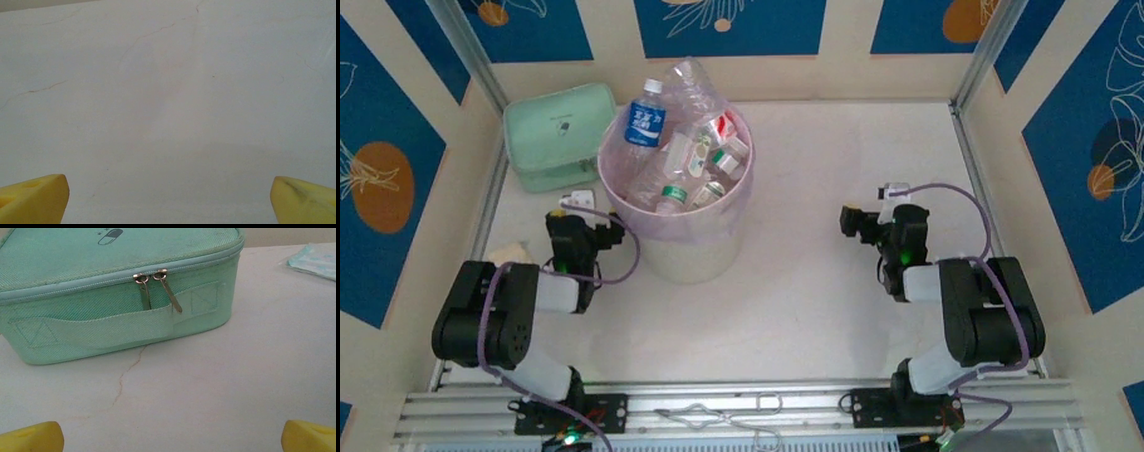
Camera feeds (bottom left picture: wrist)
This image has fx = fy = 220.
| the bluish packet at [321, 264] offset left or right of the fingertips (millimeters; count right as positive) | 212 |
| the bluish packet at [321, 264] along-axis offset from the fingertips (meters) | 0.259 |
